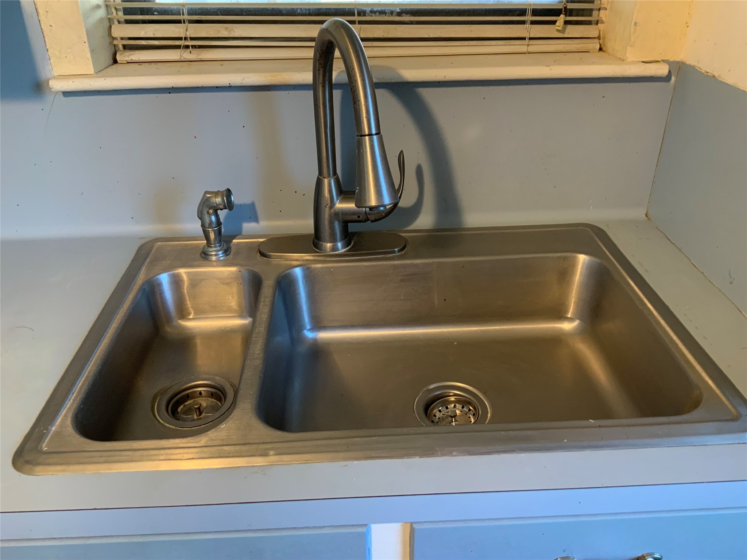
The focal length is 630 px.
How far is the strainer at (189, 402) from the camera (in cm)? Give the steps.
Opposite edges: (153, 414), (235, 391)
Real size ≈ 12.4 cm
Size in the image = sqrt((235 - 153)^2 + (414 - 391)^2) = 85 px
Depth = focal length * real size / size in the image = 630 * 12.4 / 85 = 91.9 cm
